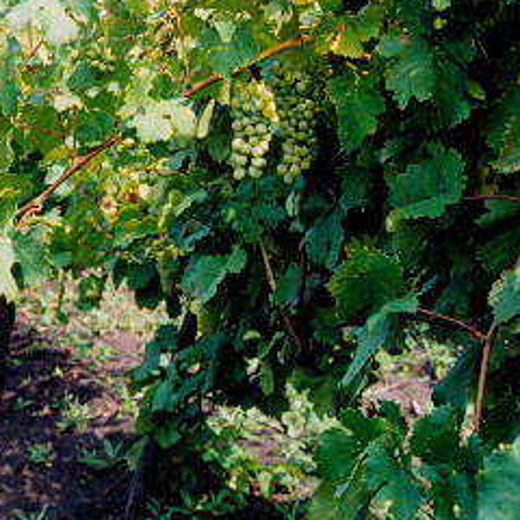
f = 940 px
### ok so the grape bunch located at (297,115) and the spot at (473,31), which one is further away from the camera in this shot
grape bunch located at (297,115)

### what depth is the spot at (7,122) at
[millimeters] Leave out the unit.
1100

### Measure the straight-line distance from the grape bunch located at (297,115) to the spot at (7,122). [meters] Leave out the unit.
0.340

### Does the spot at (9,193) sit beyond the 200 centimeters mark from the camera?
No

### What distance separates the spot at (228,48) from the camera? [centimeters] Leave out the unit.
103.0

